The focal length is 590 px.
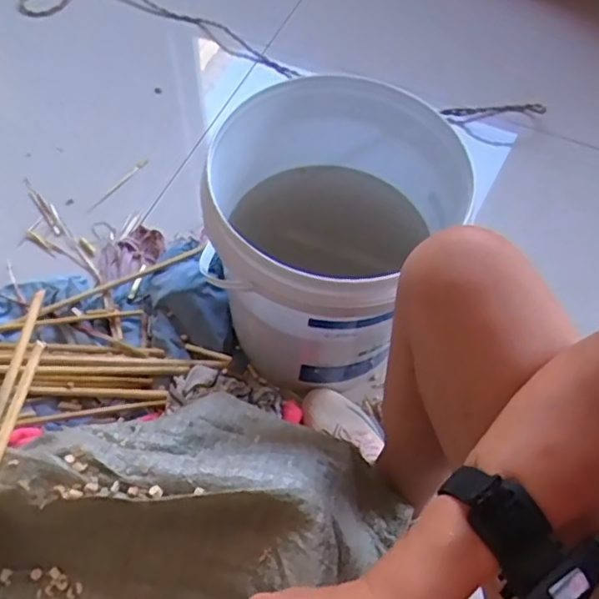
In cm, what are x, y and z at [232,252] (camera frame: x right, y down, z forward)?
(-6.9, -4.8, 60.5)

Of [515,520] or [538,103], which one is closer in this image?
[515,520]

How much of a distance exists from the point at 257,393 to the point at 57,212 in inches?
19.57

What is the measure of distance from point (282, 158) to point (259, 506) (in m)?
0.474

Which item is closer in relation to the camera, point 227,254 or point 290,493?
point 290,493

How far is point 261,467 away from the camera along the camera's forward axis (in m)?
0.532

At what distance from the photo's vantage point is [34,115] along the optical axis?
114.9cm

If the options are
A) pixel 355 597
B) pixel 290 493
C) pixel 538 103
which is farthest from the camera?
pixel 538 103

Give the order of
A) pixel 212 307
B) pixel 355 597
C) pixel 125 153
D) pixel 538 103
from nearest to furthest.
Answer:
1. pixel 355 597
2. pixel 212 307
3. pixel 125 153
4. pixel 538 103

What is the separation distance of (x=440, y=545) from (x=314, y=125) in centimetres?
57.3

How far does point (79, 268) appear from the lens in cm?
95.4

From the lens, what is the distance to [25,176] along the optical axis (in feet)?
3.443

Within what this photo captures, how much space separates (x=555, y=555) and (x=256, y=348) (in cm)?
55.5

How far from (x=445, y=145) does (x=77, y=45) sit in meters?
0.935

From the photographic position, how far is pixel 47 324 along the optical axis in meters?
0.876

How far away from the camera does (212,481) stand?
508 mm

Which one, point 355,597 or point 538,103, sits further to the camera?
point 538,103

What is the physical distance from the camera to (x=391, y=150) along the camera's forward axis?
29.42 inches

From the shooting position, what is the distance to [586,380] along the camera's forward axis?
33.9cm

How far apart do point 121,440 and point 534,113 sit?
1097mm

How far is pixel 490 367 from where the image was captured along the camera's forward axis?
0.406 m

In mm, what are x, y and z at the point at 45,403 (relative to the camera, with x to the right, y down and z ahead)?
(-354, 145, 826)

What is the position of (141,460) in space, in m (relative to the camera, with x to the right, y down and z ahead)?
(-0.137, 0.140, 0.515)
